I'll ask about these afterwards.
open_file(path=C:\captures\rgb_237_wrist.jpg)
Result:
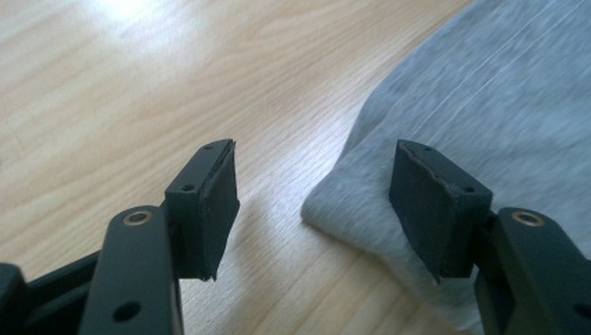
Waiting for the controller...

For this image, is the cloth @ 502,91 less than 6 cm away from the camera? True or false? false
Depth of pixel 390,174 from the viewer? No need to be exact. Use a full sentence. The range from the camera to pixel 390,174 is 11 cm.
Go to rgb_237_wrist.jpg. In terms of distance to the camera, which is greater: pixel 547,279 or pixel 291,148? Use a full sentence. Of pixel 547,279 and pixel 291,148, the one sitting further away is pixel 291,148.
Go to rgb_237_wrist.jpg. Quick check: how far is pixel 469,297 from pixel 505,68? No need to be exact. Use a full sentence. In the real scene, pixel 469,297 and pixel 505,68 are separated by 11 cm, point to point.
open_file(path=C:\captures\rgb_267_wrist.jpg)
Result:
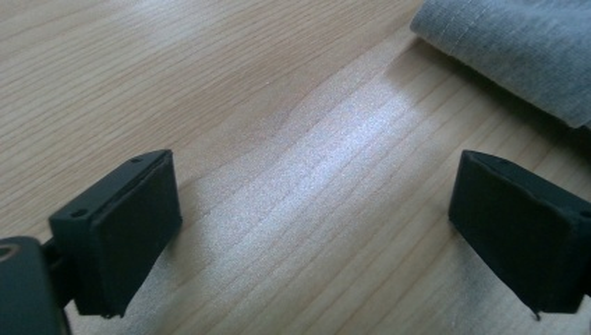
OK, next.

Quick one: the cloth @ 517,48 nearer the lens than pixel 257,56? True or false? true
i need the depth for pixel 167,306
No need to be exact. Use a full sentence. Measured from the camera, pixel 167,306 is 9 cm away.
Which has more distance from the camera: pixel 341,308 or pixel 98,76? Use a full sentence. For pixel 98,76 versus pixel 341,308, the deeper object is pixel 98,76.
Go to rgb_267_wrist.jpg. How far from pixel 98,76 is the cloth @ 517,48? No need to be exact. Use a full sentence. distance from the cloth @ 517,48 to pixel 98,76 is roughly 15 cm
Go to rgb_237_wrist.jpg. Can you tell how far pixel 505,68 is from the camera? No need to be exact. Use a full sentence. From where the picture was taken, pixel 505,68 is about 14 cm away.
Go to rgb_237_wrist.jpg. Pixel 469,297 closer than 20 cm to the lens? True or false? true
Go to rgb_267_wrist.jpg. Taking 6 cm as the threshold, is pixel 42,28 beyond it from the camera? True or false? true
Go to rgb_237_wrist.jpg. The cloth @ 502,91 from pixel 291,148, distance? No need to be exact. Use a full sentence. The 3D distance between the cloth @ 502,91 and pixel 291,148 comes to 10 cm.
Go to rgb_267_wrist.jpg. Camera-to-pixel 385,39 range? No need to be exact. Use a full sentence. As far as I can tell, pixel 385,39 is 13 cm from the camera.
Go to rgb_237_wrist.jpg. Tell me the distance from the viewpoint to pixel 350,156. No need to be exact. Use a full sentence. The scene depth at pixel 350,156 is 12 cm.
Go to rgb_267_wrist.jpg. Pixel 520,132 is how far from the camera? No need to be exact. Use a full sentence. The depth of pixel 520,132 is 11 cm.
